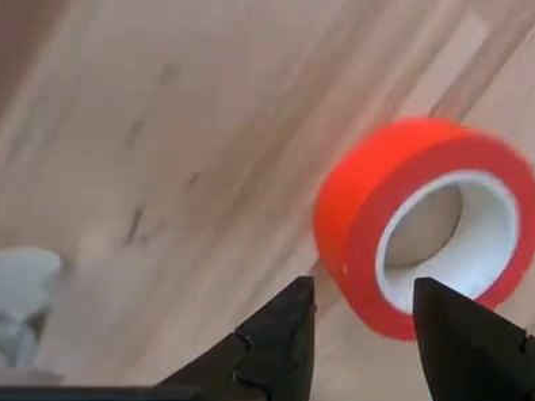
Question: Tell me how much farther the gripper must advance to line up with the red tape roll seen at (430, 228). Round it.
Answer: 2 inches forward.

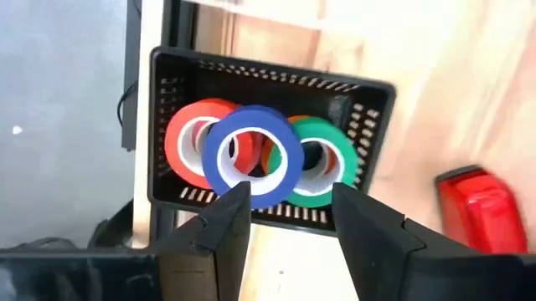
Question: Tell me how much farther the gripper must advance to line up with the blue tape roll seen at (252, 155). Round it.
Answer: 3 inches forward.

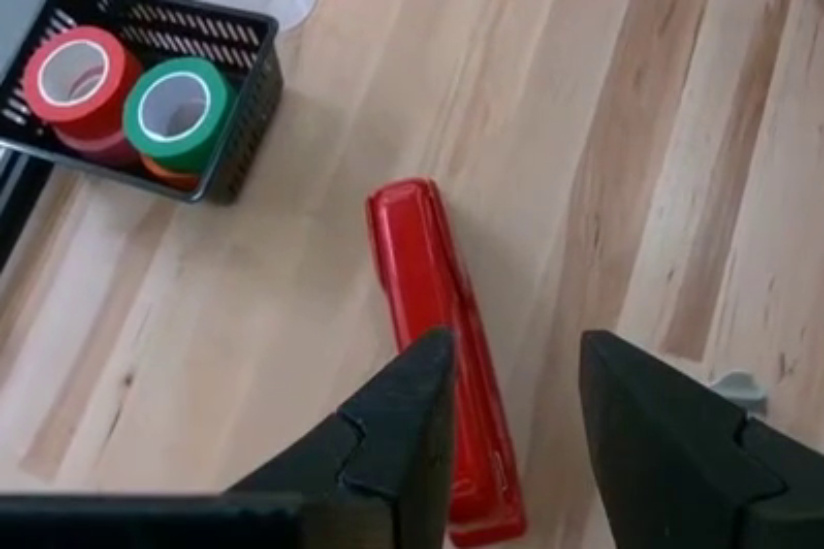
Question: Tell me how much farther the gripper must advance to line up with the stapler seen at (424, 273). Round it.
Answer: 8 inches forward.

